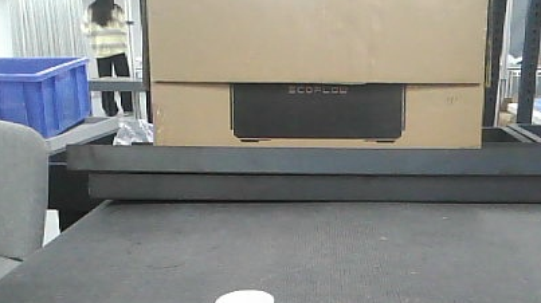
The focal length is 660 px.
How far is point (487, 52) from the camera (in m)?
0.972
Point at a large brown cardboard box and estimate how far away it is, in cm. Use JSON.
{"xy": [262, 59], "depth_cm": 87.0}
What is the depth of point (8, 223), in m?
1.101
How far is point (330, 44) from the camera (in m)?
0.866
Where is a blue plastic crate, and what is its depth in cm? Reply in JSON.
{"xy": [40, 94], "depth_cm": 137.6}
